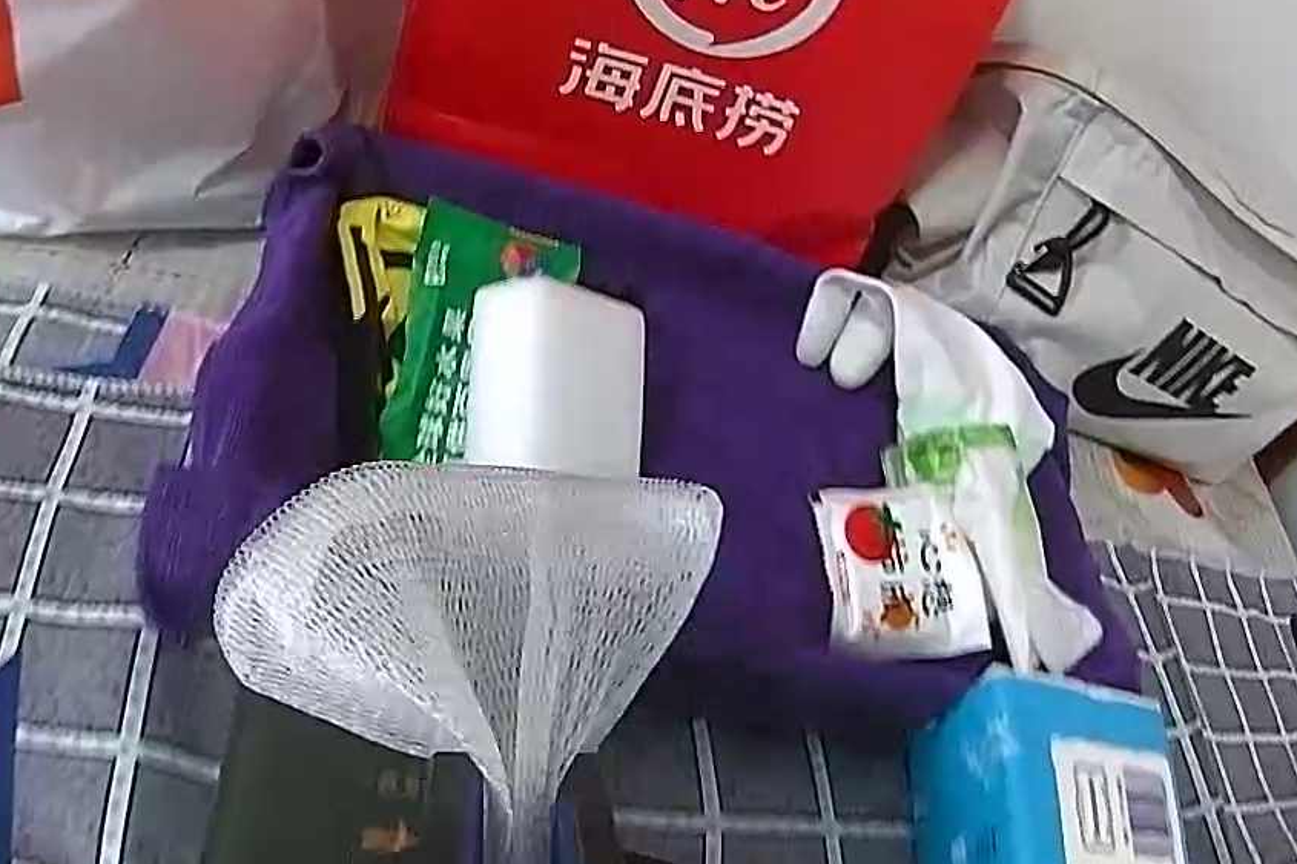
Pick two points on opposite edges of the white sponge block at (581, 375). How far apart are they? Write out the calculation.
Actual size ≈ 5.5 cm
Opposite edges: (469, 370), (644, 379)
Apparent size = √((644 − 469)² + (379 − 370)²) = 175 px
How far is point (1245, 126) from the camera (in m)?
0.431
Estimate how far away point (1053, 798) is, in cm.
24.1
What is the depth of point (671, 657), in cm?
26.6
